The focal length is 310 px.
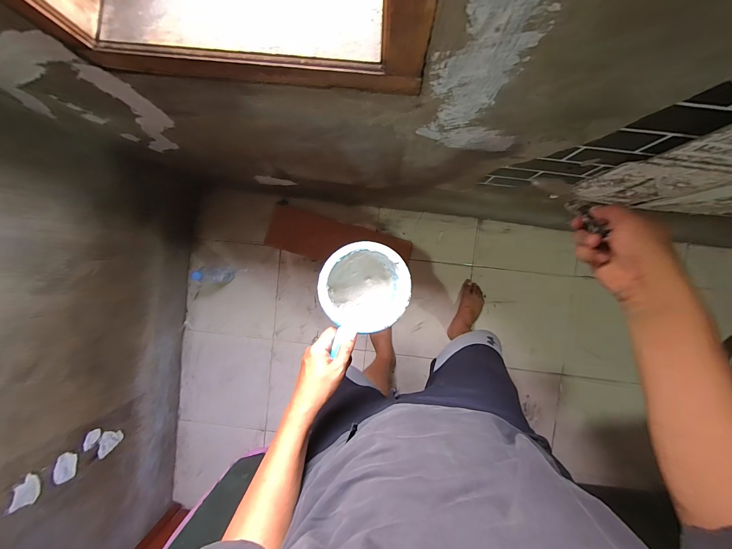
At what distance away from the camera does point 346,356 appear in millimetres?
468

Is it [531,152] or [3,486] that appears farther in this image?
[3,486]

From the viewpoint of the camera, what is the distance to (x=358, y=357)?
4.315 feet

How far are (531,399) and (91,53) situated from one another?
62.49 inches

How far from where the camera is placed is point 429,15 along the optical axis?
0.29 metres

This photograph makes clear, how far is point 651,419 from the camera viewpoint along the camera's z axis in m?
0.32

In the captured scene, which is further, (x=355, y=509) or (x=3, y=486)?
(x=3, y=486)

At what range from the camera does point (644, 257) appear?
1.026 feet

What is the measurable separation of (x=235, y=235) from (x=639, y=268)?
1329mm

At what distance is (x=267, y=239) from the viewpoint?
4.315 feet

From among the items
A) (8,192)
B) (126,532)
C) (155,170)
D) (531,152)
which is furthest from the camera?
(126,532)

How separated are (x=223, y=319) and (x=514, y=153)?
123.7cm

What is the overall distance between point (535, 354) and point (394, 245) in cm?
73.2

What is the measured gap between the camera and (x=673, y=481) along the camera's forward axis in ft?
0.99

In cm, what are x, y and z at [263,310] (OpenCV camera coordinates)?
(-43.6, 15.4, 132.3)

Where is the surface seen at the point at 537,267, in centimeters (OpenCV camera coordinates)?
(67.2, -2.9, 120.7)

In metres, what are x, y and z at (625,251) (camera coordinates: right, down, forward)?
(0.275, -0.025, 0.326)

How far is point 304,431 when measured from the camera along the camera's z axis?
1.387 ft

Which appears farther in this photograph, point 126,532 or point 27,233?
point 126,532

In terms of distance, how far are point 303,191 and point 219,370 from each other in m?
0.85

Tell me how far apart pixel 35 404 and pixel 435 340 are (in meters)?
1.22

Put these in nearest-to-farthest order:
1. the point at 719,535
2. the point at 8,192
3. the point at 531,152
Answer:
the point at 719,535 → the point at 531,152 → the point at 8,192

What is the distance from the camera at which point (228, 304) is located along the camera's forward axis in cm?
132.1
